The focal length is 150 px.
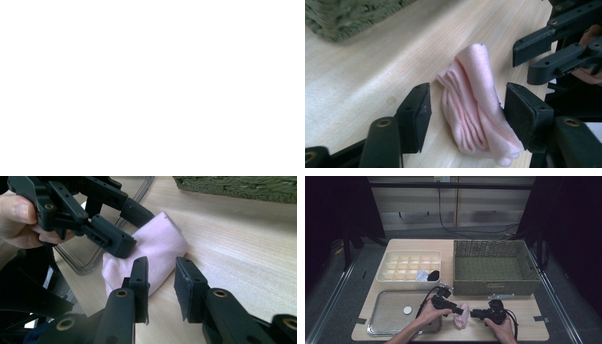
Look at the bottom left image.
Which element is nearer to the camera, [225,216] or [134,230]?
[225,216]

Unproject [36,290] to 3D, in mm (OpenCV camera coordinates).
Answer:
(-303, 83, 409)

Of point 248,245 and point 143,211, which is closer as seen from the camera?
point 248,245

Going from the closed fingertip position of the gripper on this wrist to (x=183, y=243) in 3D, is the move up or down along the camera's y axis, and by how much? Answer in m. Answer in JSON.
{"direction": "up", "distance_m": 0.021}

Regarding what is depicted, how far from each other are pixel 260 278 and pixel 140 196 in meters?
0.188

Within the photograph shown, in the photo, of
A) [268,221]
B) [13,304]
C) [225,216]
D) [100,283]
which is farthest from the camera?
[13,304]

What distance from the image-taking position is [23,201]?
12.2 cm

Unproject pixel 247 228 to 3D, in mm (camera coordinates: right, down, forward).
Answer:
(86, -28, 130)

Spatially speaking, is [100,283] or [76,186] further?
[100,283]

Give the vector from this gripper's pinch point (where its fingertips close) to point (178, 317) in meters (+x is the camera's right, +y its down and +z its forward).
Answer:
(0.017, 0.041, 0.019)

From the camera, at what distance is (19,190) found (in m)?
0.127

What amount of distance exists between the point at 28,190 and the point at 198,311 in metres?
0.151

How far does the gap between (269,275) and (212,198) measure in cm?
9.6

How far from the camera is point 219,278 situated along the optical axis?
0.414ft

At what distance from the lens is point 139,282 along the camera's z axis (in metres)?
0.072

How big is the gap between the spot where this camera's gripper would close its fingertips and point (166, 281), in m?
0.042

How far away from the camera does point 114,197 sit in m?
0.170

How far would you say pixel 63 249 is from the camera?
11.68 inches

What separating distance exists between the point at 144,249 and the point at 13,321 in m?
1.631

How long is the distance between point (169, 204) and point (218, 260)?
0.100 m

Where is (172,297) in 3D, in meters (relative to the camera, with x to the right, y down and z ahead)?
(0.023, 0.035, 0.141)

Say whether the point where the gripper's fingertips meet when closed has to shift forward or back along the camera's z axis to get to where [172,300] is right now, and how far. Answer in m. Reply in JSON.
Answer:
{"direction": "forward", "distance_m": 0.027}

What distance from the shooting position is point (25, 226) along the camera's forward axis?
0.170m

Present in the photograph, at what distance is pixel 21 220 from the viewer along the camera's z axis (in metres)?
0.131

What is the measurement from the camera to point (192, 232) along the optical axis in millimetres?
158

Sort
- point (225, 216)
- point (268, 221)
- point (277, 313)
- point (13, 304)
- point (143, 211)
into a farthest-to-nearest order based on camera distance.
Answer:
point (13, 304) → point (143, 211) → point (225, 216) → point (268, 221) → point (277, 313)

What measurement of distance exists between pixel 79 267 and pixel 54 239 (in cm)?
6.9
